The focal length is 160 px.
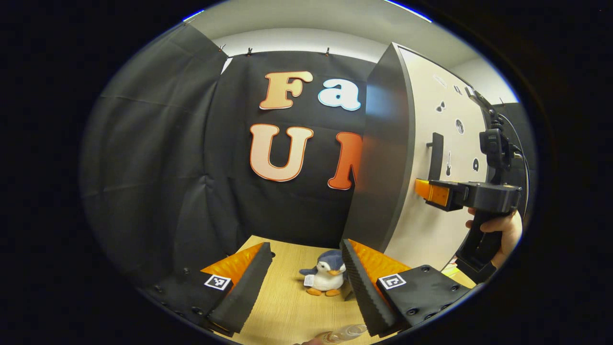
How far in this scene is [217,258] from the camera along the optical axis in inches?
28.64

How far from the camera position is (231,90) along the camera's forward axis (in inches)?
26.76

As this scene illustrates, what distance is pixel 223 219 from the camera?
0.738 m

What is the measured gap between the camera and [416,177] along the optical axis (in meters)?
0.249

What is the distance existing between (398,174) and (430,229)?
0.606 feet

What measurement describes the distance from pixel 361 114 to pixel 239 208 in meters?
0.865

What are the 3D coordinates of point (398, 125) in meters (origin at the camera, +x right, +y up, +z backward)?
(0.218, 0.131, -0.293)

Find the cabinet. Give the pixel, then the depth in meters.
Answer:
(383,158), 0.364 meters

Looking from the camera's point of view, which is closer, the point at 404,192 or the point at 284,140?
the point at 404,192

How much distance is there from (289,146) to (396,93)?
53.7cm

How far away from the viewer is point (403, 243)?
0.876 feet

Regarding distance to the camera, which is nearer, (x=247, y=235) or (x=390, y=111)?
(x=390, y=111)

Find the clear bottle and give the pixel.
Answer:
(345,331)

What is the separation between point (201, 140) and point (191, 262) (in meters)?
0.762

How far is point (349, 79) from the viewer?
68.4 centimetres

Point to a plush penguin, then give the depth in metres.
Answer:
[325,279], 0.408 metres

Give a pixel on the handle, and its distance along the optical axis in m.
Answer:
(435, 155), 0.214 m

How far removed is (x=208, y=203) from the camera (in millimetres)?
705

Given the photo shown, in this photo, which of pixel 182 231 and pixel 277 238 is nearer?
pixel 182 231

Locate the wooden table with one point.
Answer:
[287,311]

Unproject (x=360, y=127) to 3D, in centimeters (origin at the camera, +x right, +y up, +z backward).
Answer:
(27.6, 27.1, -69.3)

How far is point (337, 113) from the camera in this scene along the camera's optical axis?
27.46 inches
